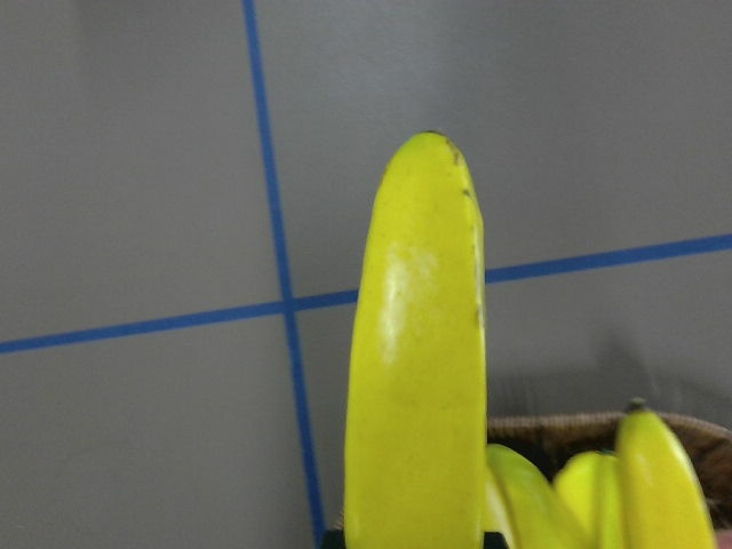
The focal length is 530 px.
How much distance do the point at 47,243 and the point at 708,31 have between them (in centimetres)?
55.1

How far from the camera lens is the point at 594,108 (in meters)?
0.379

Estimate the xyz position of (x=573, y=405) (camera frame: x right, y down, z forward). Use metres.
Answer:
(0.145, 0.093, 0.368)

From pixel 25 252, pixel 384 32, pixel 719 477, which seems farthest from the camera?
pixel 25 252

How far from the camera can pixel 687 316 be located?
357 mm

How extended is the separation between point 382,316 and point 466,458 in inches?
1.37

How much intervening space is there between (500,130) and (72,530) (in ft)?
1.564

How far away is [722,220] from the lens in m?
0.357

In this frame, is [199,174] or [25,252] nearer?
[199,174]

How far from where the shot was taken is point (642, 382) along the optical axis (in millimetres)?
360

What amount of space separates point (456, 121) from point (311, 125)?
115mm

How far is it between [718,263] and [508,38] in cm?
21.8

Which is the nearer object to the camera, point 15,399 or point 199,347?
point 199,347

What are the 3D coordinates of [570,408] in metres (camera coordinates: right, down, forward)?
(0.142, 0.095, 0.368)

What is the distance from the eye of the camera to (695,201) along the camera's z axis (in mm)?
361

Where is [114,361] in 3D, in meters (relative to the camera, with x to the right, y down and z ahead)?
(-0.212, 0.075, 0.445)

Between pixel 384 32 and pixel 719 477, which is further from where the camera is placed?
pixel 384 32

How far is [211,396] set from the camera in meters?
0.425

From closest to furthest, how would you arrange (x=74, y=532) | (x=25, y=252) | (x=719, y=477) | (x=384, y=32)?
(x=719, y=477) → (x=384, y=32) → (x=74, y=532) → (x=25, y=252)

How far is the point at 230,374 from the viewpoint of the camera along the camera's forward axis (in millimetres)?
422

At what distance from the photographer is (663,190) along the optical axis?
1.200 ft

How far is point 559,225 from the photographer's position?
37.9cm

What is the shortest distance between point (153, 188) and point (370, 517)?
400 millimetres
